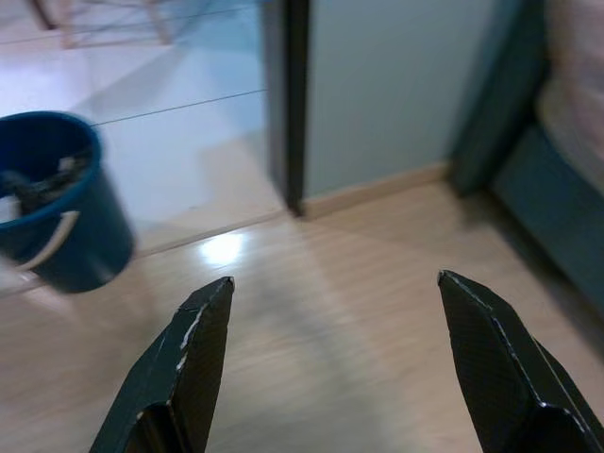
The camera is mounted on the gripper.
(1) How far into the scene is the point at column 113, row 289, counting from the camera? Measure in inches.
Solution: 33.1 inches
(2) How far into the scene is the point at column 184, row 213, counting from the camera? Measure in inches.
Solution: 37.2 inches
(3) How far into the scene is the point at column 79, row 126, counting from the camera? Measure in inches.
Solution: 29.6 inches
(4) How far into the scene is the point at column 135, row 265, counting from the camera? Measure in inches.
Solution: 34.2 inches
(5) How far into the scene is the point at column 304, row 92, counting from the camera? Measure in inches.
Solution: 27.2 inches
